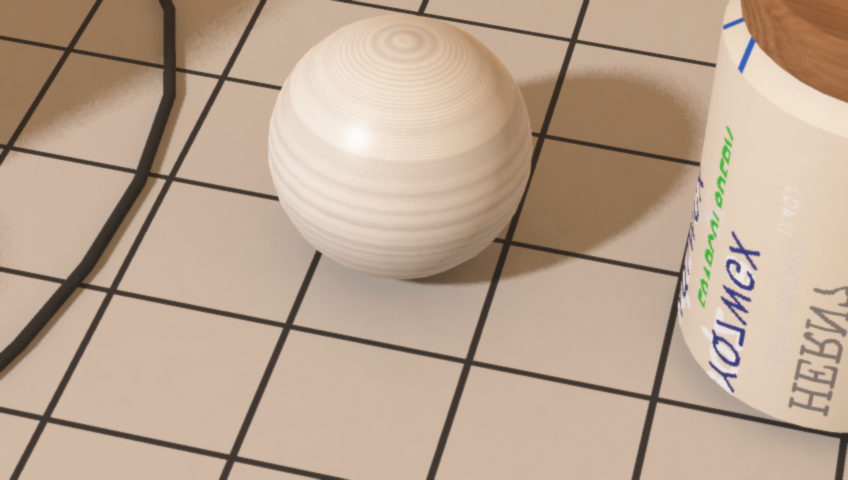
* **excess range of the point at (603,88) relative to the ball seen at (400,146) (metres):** 0.110
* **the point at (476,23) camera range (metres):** 0.648
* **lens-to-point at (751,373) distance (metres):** 0.519
